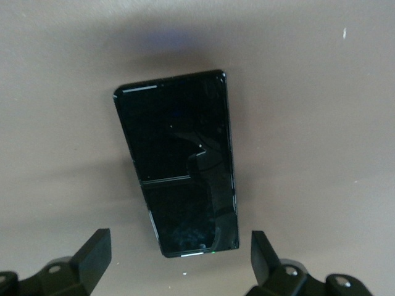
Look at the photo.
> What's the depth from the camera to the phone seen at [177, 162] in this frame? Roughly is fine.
7 inches
